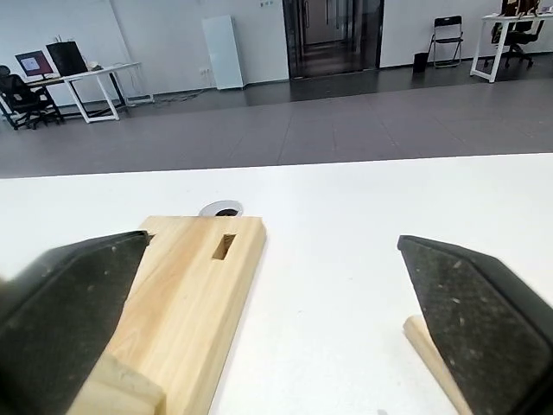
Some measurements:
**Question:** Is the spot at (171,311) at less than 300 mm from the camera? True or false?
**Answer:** True

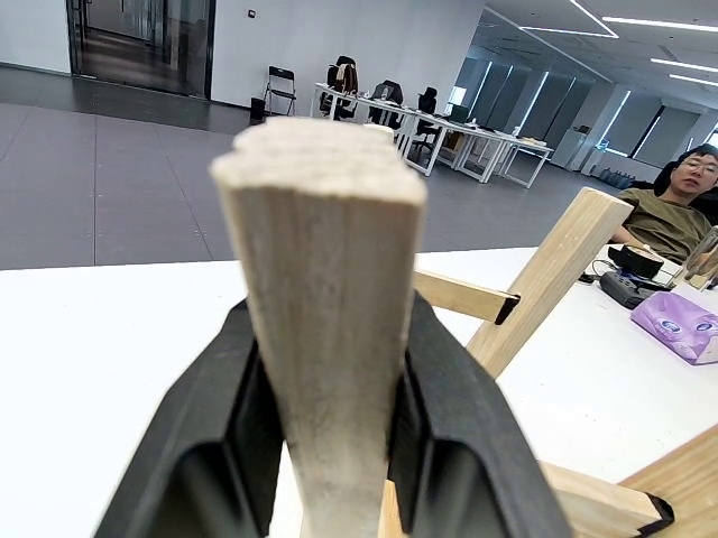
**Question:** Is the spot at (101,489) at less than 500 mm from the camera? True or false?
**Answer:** True

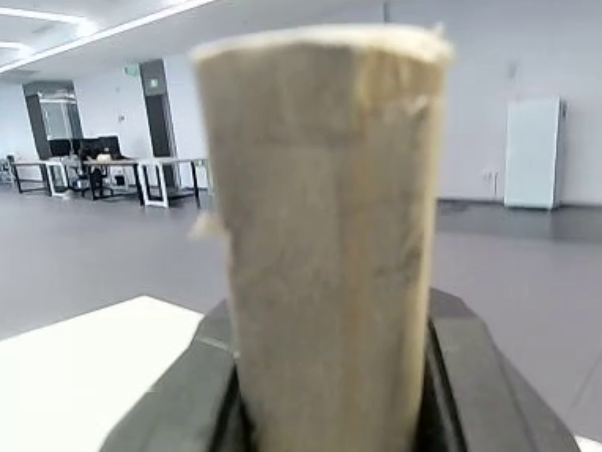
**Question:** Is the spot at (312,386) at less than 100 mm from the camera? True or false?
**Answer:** True

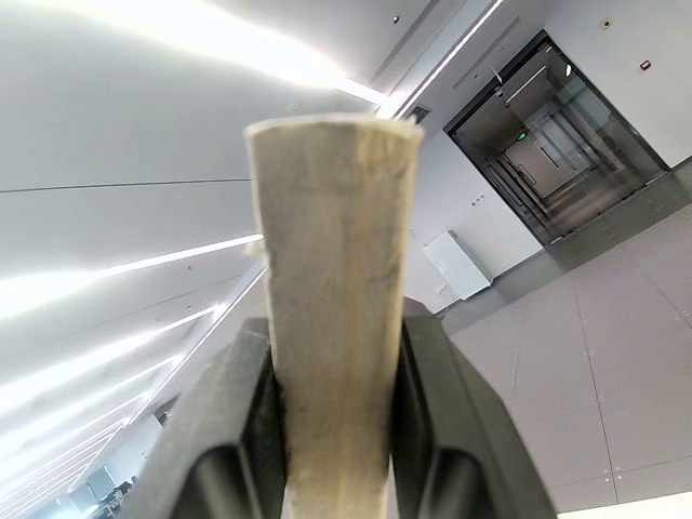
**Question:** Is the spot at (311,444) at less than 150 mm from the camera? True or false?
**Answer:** True

